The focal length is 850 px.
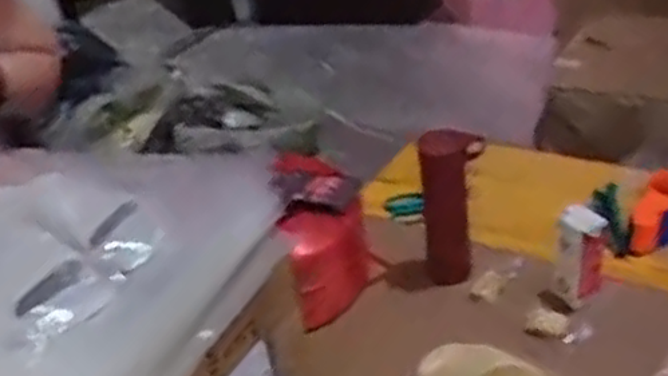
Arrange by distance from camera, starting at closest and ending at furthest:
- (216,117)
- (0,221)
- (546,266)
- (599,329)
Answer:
(0,221) → (599,329) → (546,266) → (216,117)

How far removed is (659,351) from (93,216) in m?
0.637

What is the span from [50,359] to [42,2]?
2.117 meters

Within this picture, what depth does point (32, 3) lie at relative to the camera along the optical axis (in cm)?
260.6

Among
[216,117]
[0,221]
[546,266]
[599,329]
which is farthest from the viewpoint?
[216,117]

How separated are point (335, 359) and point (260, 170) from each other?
29.3 cm

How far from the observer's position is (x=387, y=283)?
1.135m

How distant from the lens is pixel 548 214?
49.05 inches

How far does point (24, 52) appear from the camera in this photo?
42.65 inches

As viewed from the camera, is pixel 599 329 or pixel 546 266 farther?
pixel 546 266

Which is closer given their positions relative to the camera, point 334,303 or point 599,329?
point 599,329

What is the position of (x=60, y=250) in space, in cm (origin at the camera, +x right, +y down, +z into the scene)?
(-25.2, 5.8, 79.4)

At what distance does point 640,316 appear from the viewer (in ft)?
3.240

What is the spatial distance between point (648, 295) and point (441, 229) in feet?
0.907

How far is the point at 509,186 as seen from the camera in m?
1.275

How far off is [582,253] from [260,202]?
0.410m

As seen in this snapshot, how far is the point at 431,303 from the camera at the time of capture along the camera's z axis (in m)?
1.105

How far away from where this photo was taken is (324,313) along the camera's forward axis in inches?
43.57

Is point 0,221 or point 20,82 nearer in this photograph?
point 0,221

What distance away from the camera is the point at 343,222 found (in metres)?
1.123

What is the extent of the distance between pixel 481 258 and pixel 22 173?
0.604m

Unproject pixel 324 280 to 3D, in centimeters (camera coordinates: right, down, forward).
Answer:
(-1.2, 12.1, 110.8)

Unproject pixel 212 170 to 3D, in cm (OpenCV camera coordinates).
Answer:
(-12.6, -1.8, 89.6)
